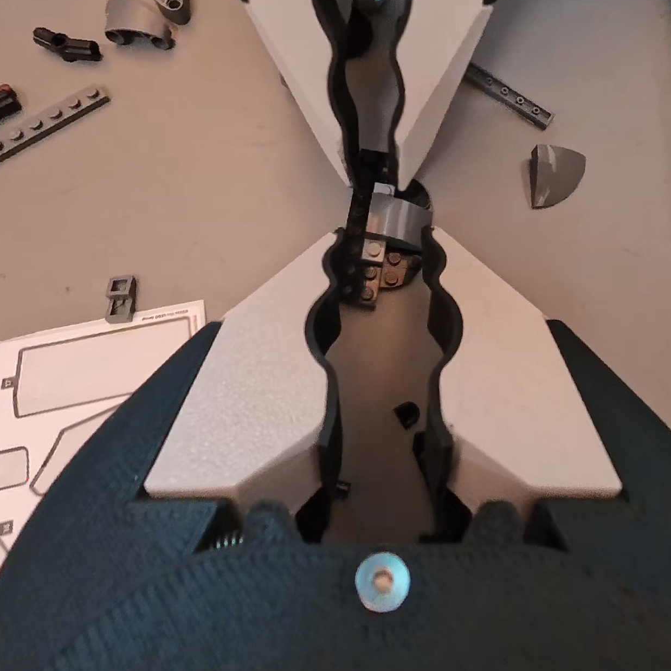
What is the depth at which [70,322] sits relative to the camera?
0.17m

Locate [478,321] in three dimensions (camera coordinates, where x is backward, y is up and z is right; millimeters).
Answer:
(-91, 4, 31)

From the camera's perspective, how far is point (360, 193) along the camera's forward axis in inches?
6.18

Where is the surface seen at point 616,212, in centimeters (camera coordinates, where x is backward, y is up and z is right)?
(-16.2, 5.1, 11.6)

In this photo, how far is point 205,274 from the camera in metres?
0.17

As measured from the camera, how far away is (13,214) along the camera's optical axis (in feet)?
0.57

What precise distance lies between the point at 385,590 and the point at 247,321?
0.06 metres

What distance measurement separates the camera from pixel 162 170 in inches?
6.88

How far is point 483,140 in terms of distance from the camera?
0.555 ft

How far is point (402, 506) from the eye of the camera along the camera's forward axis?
0.15 meters

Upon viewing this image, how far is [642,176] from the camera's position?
16.3 cm

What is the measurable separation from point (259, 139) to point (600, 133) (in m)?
0.15

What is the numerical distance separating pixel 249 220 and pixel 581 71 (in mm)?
161

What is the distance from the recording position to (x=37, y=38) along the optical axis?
0.18m

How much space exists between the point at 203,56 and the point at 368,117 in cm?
7.6

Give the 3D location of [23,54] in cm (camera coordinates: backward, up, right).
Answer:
(-18.4, 11.8, -12.8)
